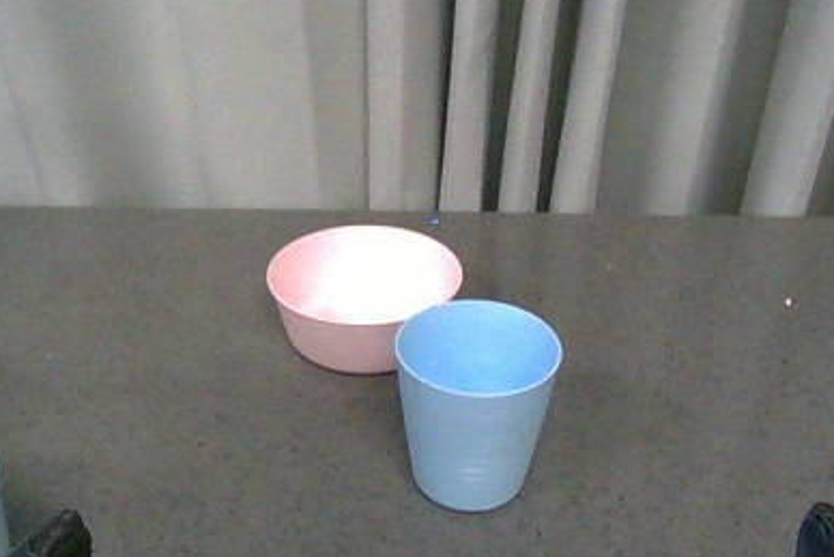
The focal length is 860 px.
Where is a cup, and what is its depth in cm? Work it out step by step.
Position in the image: (478, 360)
Opposite edges: (435, 499), (492, 301)
Size in the image = √((492 - 435)² + (499 - 301)²) = 206 px
Real size ≈ 10.2 cm
Depth = focal length · real size / size in the image = 860 · 10.2 / 206 = 42.6 cm
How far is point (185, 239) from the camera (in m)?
0.662
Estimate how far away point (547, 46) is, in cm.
61.6
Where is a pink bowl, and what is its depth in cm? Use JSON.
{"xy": [349, 284], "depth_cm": 57.7}
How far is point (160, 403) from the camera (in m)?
0.492
